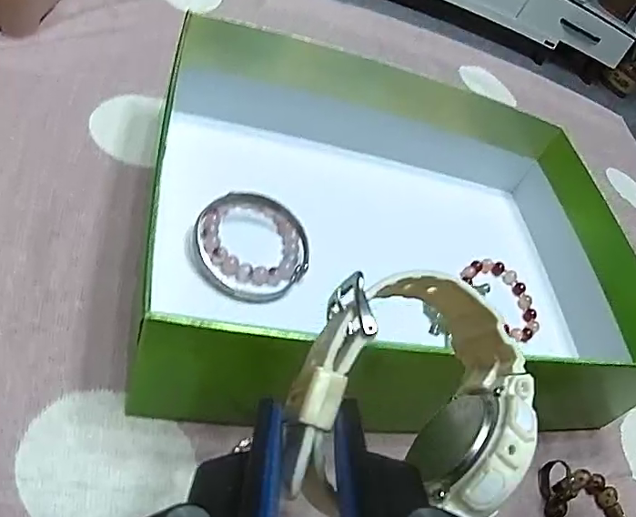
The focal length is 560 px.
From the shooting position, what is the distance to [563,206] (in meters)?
0.369

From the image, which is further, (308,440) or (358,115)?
(358,115)

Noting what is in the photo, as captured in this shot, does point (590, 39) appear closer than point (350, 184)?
No

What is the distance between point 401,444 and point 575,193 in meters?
0.221

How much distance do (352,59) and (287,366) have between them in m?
0.209

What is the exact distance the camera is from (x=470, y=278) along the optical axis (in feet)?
1.100

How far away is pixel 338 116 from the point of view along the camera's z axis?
354mm

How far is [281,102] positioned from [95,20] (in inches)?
6.90

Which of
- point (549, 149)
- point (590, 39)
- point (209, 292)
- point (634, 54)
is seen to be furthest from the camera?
point (634, 54)

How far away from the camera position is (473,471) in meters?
0.116

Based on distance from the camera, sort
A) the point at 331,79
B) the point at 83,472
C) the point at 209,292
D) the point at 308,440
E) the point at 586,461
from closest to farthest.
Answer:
the point at 308,440 → the point at 83,472 → the point at 209,292 → the point at 586,461 → the point at 331,79

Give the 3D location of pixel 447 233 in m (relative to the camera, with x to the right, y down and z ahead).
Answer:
(0.085, -0.017, 0.362)

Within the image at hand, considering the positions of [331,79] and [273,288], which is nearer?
[273,288]

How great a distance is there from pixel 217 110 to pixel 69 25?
149 mm

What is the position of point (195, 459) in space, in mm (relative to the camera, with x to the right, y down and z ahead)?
(-49, 80, 209)

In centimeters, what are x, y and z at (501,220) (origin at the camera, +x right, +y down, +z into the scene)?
(13.5, -2.8, 39.7)

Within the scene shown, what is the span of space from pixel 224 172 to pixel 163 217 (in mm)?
54

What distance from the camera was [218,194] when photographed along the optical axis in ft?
1.002

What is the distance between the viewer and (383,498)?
0.283 ft

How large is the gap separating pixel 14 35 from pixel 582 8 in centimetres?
219.2

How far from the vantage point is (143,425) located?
0.689ft

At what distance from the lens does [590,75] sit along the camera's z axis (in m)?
2.236

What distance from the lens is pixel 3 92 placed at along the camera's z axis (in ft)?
0.973
